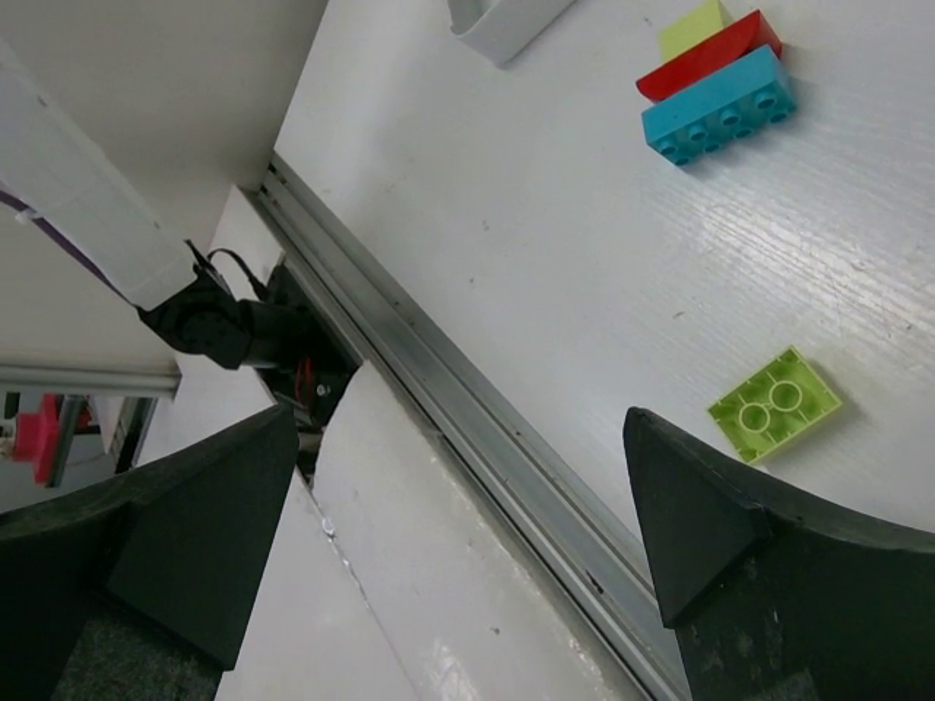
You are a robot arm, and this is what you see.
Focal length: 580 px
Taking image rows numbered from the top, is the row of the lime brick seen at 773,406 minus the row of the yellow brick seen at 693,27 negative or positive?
Positive
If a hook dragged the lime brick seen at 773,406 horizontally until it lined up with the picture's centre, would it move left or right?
Left
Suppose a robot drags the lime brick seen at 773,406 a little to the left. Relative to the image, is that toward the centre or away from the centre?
Toward the centre
